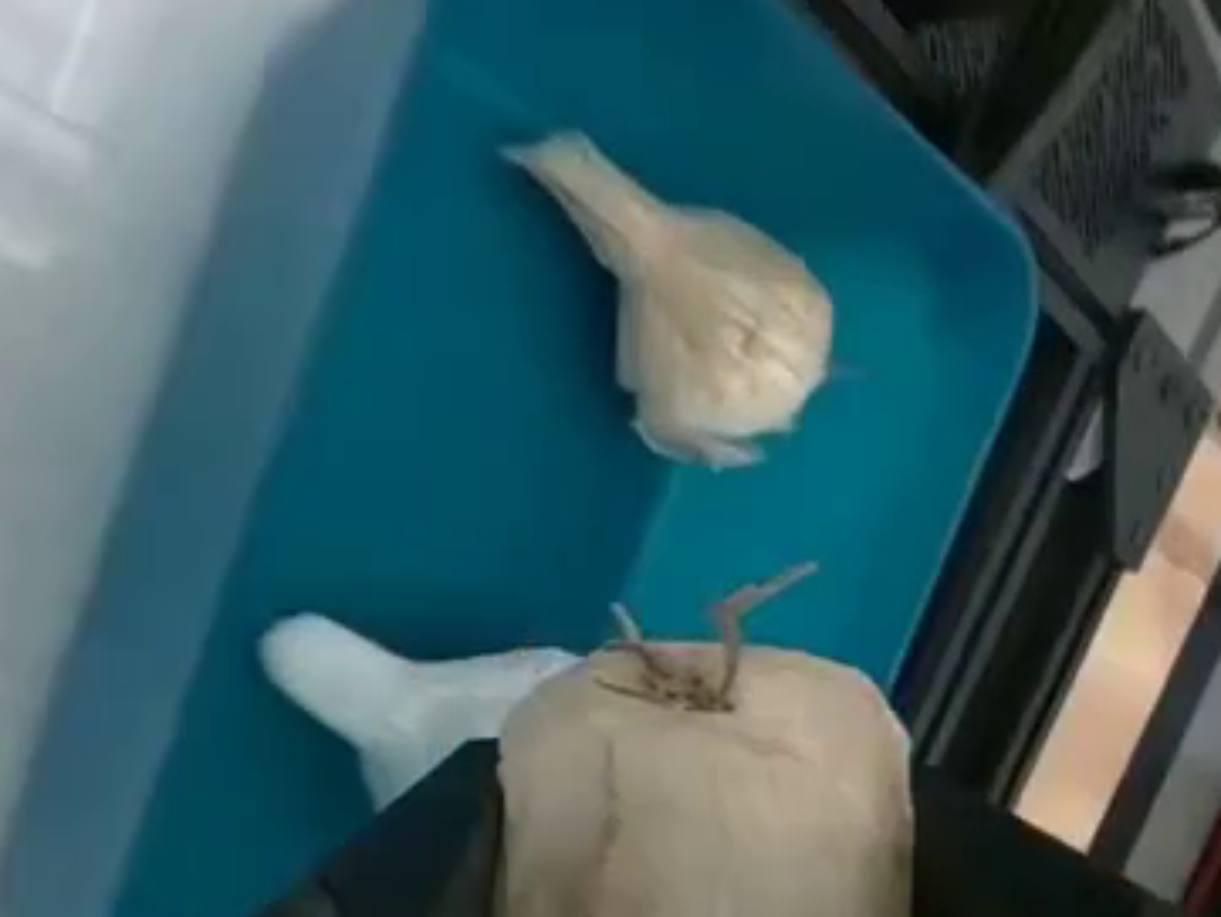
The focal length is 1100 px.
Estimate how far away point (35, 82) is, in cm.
15.0
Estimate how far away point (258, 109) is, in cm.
16.8
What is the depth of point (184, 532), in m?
0.181
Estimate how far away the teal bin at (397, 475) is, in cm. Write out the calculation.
Real size: about 13.4 cm
Opposite edges: (158, 409), (898, 661)
Size in the image = sqrt((898 - 158)^2 + (661 - 409)^2) = 782 px
Distance = focal length * real size / size in the image = 1100 * 13.4 / 782 = 18.8 cm
